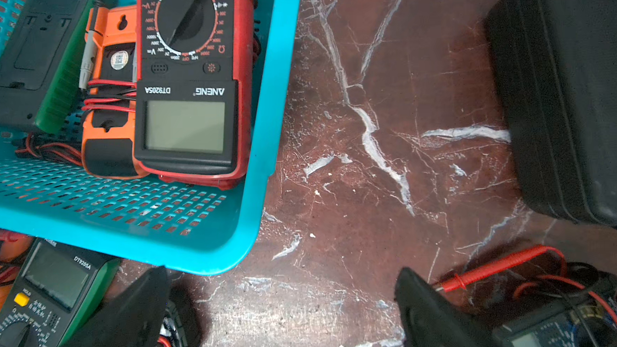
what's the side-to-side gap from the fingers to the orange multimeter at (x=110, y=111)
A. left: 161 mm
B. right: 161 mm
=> A.
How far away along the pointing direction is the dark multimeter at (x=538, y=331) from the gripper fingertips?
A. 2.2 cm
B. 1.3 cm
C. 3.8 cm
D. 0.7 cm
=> C.
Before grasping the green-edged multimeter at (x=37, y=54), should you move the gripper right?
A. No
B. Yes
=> A.
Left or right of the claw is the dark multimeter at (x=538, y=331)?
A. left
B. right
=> B.
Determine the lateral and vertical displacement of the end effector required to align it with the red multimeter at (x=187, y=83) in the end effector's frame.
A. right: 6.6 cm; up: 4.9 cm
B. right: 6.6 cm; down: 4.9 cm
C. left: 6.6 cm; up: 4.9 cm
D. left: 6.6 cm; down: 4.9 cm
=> C.
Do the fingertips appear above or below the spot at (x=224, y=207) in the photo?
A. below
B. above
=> A.
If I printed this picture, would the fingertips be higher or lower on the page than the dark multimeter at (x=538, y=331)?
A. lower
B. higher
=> B.
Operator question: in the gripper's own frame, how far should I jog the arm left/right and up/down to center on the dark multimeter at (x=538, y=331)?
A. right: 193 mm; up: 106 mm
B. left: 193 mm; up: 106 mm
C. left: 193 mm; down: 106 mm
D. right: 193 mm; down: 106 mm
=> D.
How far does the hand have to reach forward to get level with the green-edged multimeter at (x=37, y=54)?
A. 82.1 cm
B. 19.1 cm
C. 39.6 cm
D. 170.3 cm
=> B.
